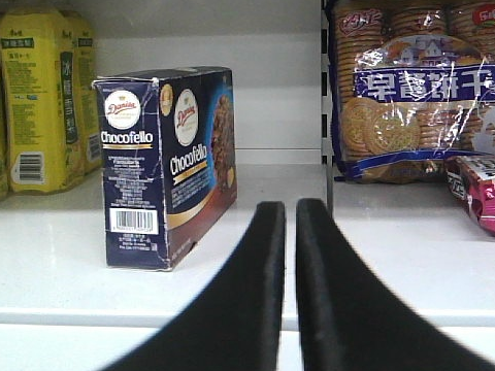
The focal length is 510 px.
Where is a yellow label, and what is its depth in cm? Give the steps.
Pixel: (45, 163)
Edges: (34, 14), (48, 191)
Size in the image = sqrt((48 - 34)**2 + (191 - 14)**2) = 178 px
Real size ~ 17.0 cm
Depth = focal length * real size / size in the image = 510 * 17.0 / 178 = 48.7 cm
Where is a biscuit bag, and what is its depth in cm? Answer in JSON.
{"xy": [424, 85], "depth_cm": 48.5}
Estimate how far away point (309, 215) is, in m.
0.106
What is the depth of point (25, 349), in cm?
26.6
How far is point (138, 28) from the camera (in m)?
0.597
